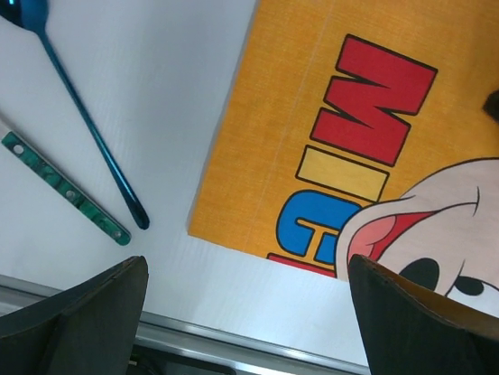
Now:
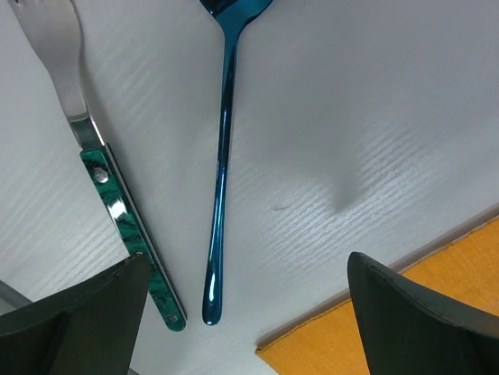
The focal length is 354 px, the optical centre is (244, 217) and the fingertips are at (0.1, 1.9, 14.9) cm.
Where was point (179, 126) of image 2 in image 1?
[45, 100]
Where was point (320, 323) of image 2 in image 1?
[209, 183]
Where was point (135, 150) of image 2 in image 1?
[33, 128]
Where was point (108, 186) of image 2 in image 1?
[26, 154]
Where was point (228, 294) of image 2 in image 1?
[141, 194]
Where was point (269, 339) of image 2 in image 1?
[191, 218]
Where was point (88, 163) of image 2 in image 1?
[8, 145]
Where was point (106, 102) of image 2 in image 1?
[3, 108]
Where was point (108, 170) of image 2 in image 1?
[21, 144]
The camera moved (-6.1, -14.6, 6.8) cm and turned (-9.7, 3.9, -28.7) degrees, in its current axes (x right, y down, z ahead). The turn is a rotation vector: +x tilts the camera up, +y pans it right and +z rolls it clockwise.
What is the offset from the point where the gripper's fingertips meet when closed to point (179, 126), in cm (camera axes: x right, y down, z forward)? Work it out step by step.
In image 1: (45, 100)
Lens distortion: small
With the camera's turn undone = (45, 100) rotated by (9.7, -3.9, 28.7) degrees = (100, -77)
Disparity in y = -77 - 126 = -203 px
Pixels from centre = -77 - 217 = -294 px
Depth = (focal length * move down - pixels from centre * move ahead) / disparity = (354 * (-14.6) - (-294) * 6.8) / (-203) = (-5168.4 - (-1999.2)) / (-203) = -3169.2 / (-203) = 15.6 cm
Right of the camera = (x - centre x) * depth / focal length = (179 - 244) * 15.6 / 354 = -2.9 cm
Down from the camera = (y - centre y) * depth / focal length = (126 - 217) * 15.6 / 354 = -4.0 cm
Offset = (right, down, depth) - fingertips = (-2.9, -4.0, 15.6) - (0.1, 1.9, 14.9) = (-3.0, -5.9, 0.7) cm
Is that point where the fingertips would close? no
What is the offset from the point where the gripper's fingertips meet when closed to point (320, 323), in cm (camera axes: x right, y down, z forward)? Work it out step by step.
In image 1: (209, 183)
Lens distortion: small
With the camera's turn undone = (209, 183) rotated by (9.7, -3.9, 28.7) degrees = (221, 103)
Disparity in y = 103 - 323 = -220 px
Pixels from centre = 103 - 217 = -114 px
Depth = (focal length * move down - pixels from centre * move ahead) / disparity = (354 * (-14.6) - (-114) * 6.8) / (-220) = (-5168.4 - (-775.2)) / (-220) = -4393.2 / (-220) = 20.0 cm
Right of the camera = (x - centre x) * depth / focal length = (320 - 244) * 20.0 / 354 = 4.3 cm
Down from the camera = (y - centre y) * depth / focal length = (323 - 217) * 20.0 / 354 = 6.0 cm
Offset = (right, down, depth) - fingertips = (4.3, 6.0, 20.0) - (0.1, 1.9, 14.9) = (4.2, 4.1, 5.1) cm
Is that point where the fingertips would close? no
